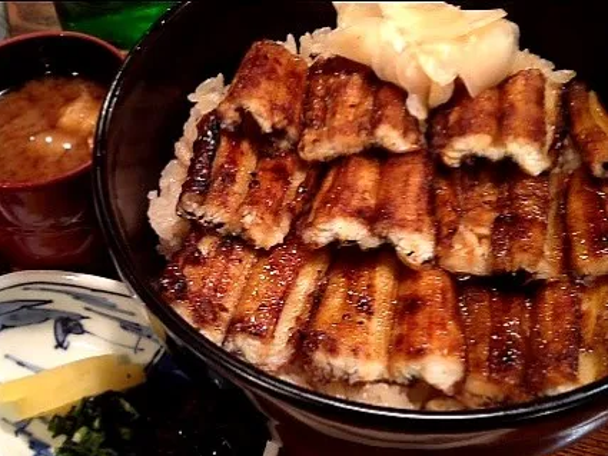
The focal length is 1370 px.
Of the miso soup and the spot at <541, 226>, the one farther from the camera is the miso soup.
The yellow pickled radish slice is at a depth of 47 cm.
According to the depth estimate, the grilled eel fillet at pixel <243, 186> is 42 cm from the camera.
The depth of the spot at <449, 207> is 41 cm.
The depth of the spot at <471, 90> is 42 cm.
